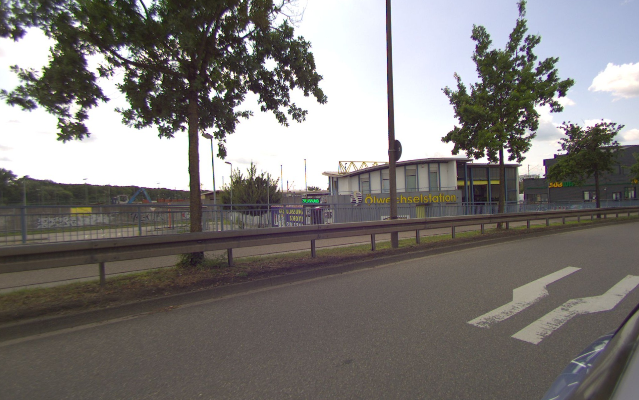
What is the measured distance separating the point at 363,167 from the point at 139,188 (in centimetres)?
5626

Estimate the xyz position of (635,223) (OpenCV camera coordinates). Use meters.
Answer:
(17.09, 1.23, 18.30)

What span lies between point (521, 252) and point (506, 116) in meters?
7.06

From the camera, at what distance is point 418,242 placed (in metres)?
9.67

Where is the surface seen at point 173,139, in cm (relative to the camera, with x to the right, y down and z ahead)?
(-242, -96, 546)

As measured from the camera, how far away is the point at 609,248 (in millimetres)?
9792

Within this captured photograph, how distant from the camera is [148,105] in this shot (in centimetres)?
607

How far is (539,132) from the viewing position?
14.3 meters

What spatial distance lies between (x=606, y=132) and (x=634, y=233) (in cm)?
891

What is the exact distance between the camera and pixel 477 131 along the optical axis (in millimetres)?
15566

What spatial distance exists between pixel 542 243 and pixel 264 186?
25.2 m

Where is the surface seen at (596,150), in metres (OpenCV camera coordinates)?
(16.43, -2.83, 20.03)

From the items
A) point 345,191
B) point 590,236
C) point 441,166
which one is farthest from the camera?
point 345,191

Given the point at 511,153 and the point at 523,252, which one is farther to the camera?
the point at 511,153

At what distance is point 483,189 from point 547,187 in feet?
40.6

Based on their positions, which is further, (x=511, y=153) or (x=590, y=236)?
(x=511, y=153)

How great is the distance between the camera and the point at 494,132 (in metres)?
12.2

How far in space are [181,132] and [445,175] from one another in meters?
31.0

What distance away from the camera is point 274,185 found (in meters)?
32.4

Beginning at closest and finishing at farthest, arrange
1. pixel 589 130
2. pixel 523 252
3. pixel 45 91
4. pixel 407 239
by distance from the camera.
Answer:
pixel 45 91 → pixel 523 252 → pixel 407 239 → pixel 589 130

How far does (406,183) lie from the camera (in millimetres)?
32324

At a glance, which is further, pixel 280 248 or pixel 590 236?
pixel 590 236

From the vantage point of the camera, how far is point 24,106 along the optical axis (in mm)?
5075
